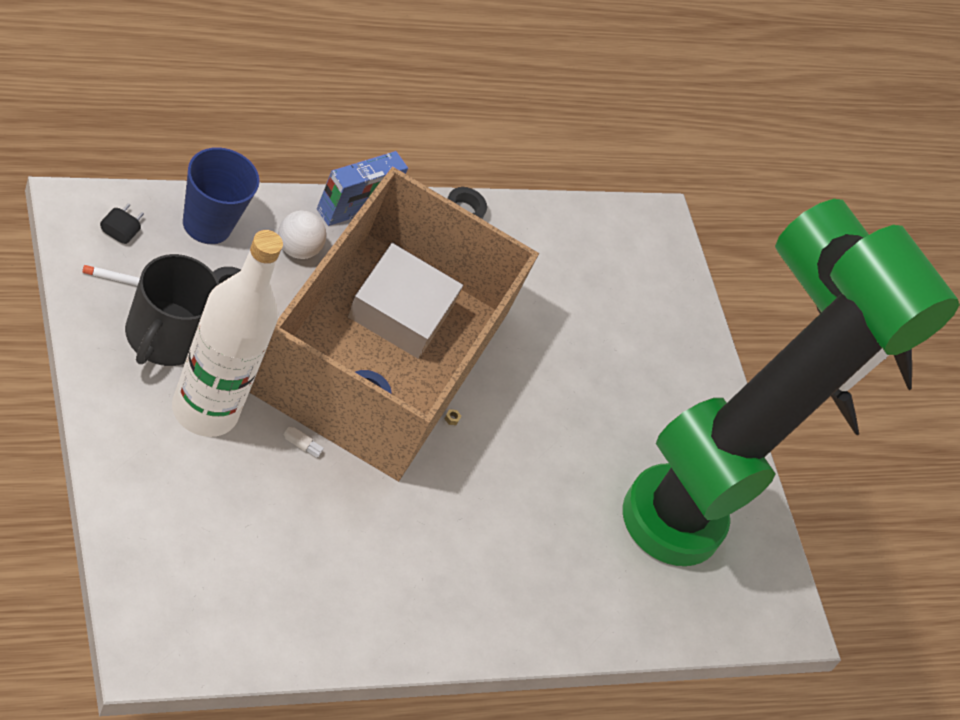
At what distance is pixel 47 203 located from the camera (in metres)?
2.64

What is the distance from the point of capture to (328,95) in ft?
13.74

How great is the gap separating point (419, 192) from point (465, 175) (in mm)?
1512

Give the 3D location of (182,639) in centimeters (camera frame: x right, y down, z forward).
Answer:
(-30.7, 28.8, 236.1)

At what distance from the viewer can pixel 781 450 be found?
4023mm

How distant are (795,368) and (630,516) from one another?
0.29 metres

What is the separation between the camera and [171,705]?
2328 millimetres

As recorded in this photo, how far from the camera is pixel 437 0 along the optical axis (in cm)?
442.6

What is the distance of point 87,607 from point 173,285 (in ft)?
1.34

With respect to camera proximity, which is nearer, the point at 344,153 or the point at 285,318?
the point at 285,318

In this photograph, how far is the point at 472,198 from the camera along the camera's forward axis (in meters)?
2.83

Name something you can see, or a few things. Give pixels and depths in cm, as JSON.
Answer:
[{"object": "bottle", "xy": [229, 344], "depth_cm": 238.6}, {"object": "mug", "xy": [168, 308], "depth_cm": 259.9}]

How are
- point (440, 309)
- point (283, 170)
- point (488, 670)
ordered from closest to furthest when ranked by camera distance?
point (488, 670)
point (440, 309)
point (283, 170)

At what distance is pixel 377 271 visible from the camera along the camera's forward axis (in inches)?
104.63

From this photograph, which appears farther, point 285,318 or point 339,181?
point 339,181

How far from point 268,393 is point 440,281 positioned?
25.8 centimetres

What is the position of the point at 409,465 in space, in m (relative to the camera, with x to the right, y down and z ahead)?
(-0.079, 0.119, 2.577)

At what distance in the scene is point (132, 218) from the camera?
2.63 meters
